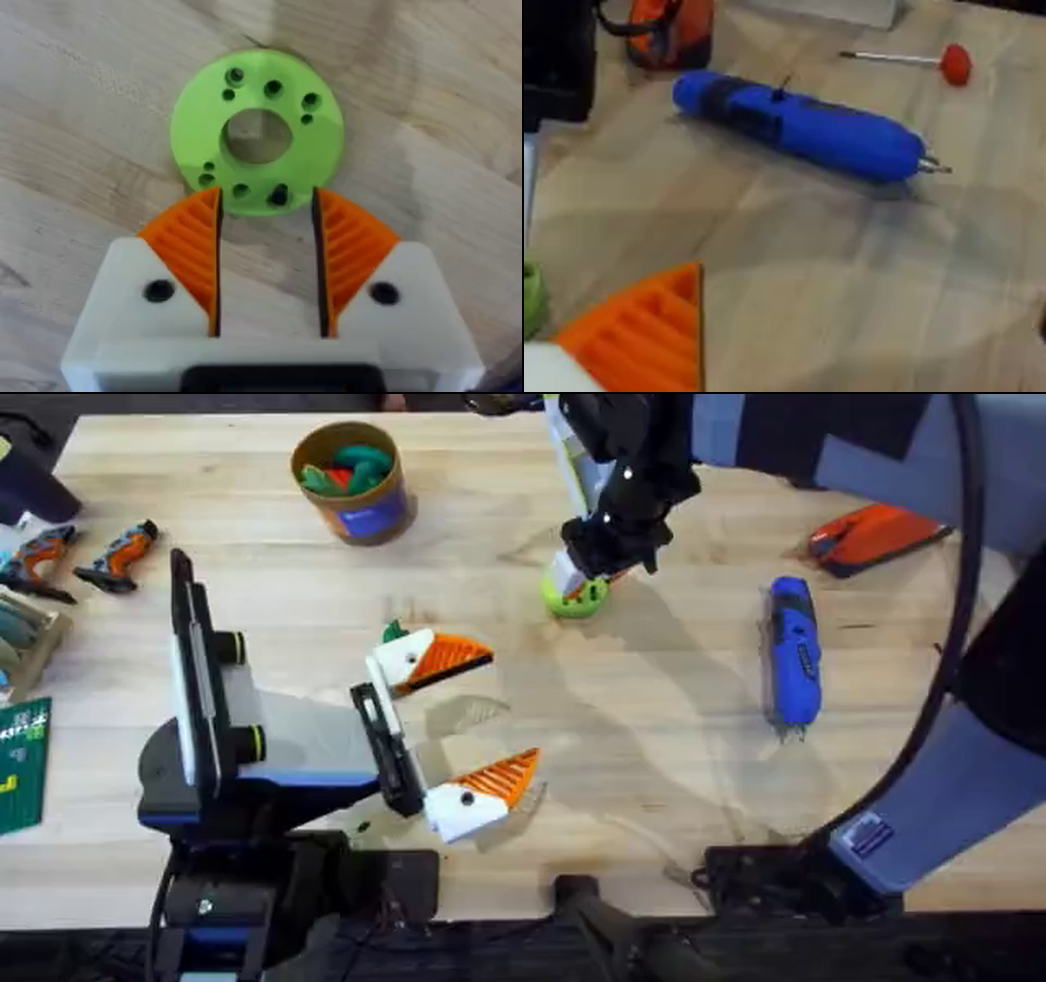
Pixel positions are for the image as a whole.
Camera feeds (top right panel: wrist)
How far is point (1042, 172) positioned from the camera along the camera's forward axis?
61.3 centimetres

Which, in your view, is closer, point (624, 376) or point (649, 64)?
point (624, 376)

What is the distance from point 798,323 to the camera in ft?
1.398

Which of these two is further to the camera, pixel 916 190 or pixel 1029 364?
pixel 916 190

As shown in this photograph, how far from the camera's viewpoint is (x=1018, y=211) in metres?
0.558

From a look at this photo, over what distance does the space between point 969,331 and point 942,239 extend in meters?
0.091

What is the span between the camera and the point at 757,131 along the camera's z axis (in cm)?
58.4

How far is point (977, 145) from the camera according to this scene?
0.639 m

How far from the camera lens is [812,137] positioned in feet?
1.835

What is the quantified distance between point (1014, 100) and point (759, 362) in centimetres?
43.3

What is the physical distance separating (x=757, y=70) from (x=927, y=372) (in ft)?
1.290

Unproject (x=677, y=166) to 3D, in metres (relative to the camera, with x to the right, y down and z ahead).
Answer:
(-0.081, -0.022, 0.558)

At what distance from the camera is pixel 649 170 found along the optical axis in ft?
1.796

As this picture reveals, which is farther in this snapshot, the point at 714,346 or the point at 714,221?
the point at 714,221

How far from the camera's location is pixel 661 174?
1.784 feet

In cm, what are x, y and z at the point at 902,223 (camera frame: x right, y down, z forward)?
(8.0, 2.0, 52.7)

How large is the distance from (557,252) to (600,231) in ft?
0.113
